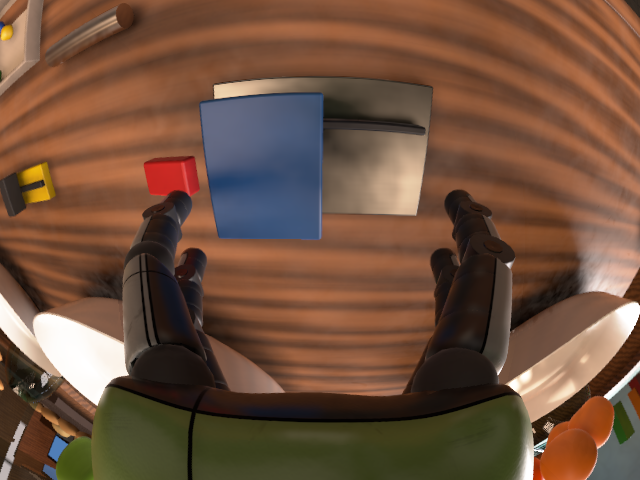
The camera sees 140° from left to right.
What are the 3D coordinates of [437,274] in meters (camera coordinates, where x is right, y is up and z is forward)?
(0.063, -0.018, 0.129)

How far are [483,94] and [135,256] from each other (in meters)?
0.27

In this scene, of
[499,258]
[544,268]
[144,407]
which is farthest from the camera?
[544,268]

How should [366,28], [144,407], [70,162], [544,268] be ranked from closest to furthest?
[144,407] → [366,28] → [70,162] → [544,268]

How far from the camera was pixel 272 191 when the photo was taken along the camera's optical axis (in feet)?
0.49

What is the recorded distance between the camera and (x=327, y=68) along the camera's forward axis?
0.587 feet

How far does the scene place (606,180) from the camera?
8.11 inches

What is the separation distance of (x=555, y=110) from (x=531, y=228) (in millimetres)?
147

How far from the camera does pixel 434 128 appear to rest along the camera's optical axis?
0.662ft

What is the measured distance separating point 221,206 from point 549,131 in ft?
1.08

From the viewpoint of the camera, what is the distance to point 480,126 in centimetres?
19.7

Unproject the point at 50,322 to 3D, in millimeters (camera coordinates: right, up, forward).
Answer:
(-430, -132, 241)

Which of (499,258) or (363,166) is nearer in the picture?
(499,258)

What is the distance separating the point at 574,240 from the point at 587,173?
0.11 metres

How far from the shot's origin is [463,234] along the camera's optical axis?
0.09m

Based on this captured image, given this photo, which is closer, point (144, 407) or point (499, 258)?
point (144, 407)

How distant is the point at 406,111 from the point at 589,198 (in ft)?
1.03

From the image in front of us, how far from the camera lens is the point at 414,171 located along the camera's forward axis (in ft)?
0.69

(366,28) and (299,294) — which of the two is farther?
(299,294)

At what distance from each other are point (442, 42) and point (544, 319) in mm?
359

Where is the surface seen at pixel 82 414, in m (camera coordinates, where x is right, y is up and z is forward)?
(-1.525, -1.120, 0.897)

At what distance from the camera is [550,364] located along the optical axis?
421mm

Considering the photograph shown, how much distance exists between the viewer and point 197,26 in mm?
153
